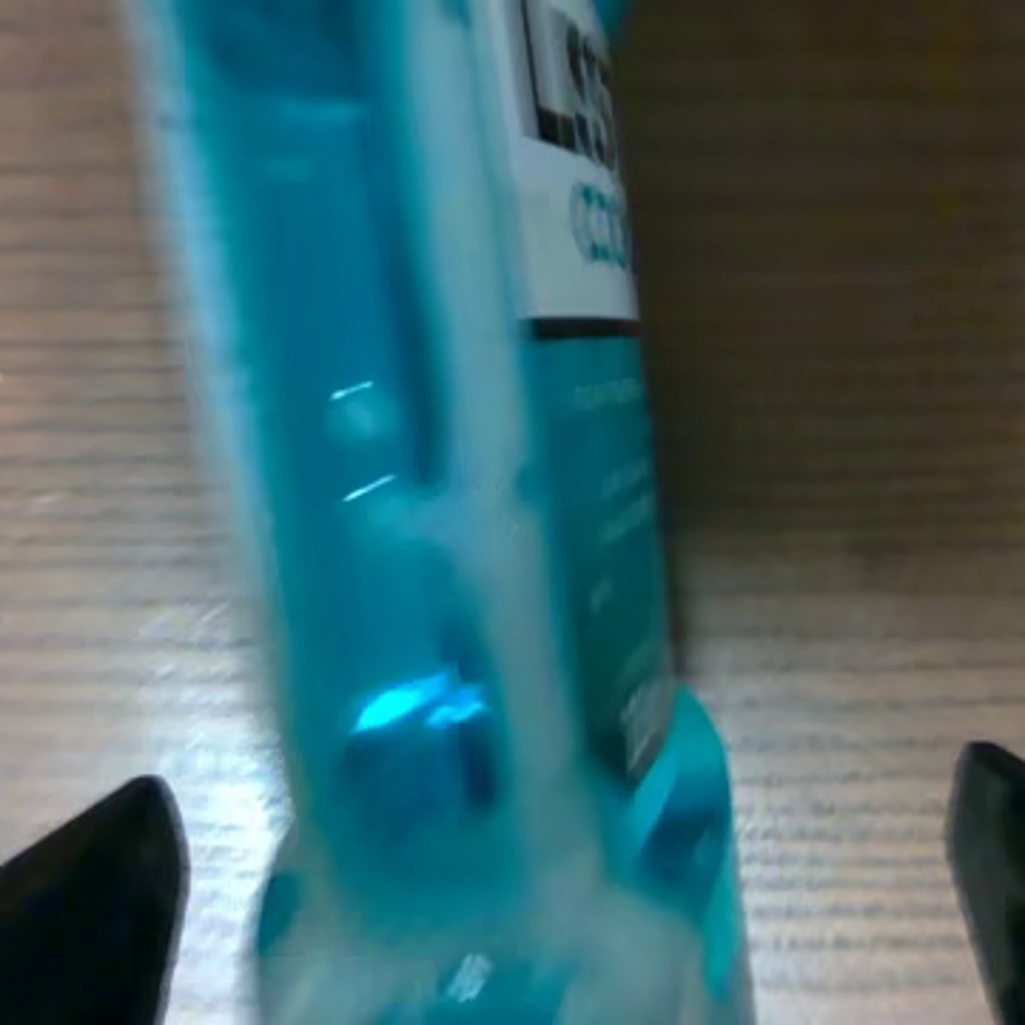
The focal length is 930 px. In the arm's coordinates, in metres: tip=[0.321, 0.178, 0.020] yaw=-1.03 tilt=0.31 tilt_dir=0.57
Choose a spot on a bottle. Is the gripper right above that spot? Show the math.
Bottle: pixel (502, 886)
Spot straight below the gripper: (543, 735)
Gap right in the picture ≈ -0.002 m
Gap up in the picture ≈ 0.016 m (as if seen from straight overhead; perspective puts the point's pixel below the landing spot)
Picture right, in the arm's axes = (cos(yaw), sin(yaw)) = (cos(-1.03), sin(-1.03)) = (0.515, -0.857)
Picture up, in the arm's axes = (-sin(yaw), cos(yaw)) = (0.857, 0.515)
Move = gap right * picture right + gap up * picture up = -0.002 * (0.515, -0.857) + 0.016 * (0.857, 0.515) = (0.013, 0.010) m
Target = tip + move = (0.321, 0.178) + (0.013, 0.010) = (0.334, 0.188) m
Distance to move = sqrt(0.013^2 + 0.010^2) = 0.016 m
Lined up (within 0.02 m)? 0.016 < 0.02, so yes
